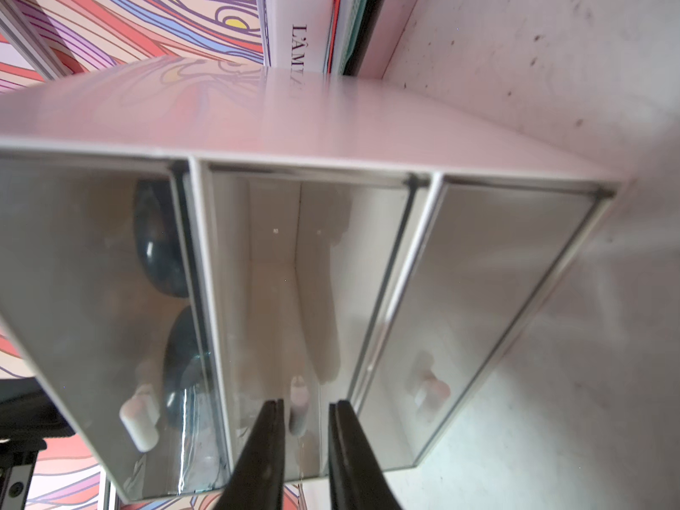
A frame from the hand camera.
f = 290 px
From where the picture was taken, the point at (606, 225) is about 8 centimeters away.
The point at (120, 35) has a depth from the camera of 43 centimeters.
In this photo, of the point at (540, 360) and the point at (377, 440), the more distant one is the point at (377, 440).
